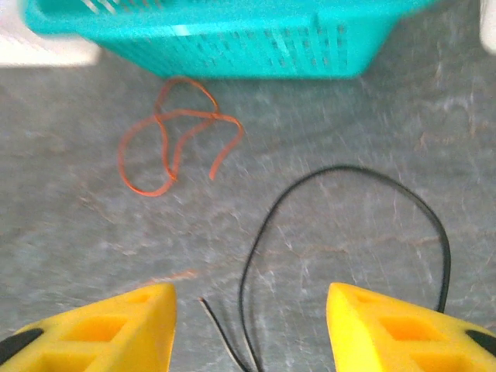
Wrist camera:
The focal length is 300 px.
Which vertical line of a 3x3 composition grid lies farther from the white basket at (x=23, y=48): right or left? Right.
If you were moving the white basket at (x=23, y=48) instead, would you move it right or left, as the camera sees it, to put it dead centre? Right.
